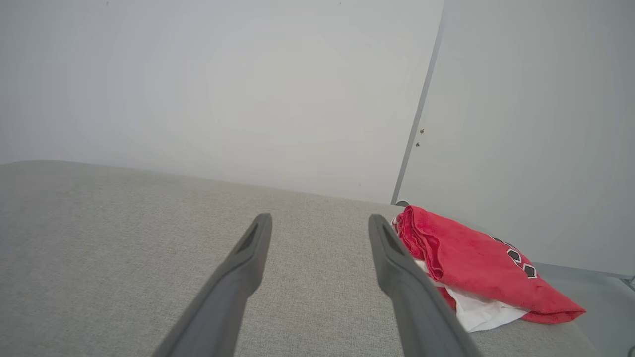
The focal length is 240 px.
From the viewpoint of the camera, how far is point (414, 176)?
0.746m

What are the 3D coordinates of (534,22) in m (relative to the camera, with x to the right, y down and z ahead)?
(0.533, -0.429, 0.566)

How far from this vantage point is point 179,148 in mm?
702

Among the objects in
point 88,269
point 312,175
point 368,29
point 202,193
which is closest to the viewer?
point 88,269

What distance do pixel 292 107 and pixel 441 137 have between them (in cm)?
42.7

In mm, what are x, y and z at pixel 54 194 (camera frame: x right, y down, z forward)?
(-425, -4, 376)

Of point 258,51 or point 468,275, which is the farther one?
point 258,51

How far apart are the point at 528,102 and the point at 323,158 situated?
22.71 inches

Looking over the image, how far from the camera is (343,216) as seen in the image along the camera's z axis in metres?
0.420

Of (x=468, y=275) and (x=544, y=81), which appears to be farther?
(x=544, y=81)

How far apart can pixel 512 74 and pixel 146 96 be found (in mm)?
970

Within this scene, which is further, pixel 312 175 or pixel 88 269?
pixel 312 175

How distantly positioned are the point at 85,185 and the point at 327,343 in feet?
1.593

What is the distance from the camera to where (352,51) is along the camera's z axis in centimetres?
57.0

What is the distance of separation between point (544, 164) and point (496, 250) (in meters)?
0.602

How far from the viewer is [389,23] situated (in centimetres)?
54.0

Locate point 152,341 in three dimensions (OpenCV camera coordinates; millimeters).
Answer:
(-141, 124, 203)

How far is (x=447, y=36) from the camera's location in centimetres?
59.2

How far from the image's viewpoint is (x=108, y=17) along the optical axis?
0.567 m

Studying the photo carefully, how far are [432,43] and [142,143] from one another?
815 mm

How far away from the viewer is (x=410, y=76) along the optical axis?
23.00 inches

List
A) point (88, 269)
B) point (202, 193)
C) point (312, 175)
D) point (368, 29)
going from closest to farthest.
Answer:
point (88, 269), point (202, 193), point (368, 29), point (312, 175)

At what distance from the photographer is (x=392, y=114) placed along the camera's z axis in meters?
0.621
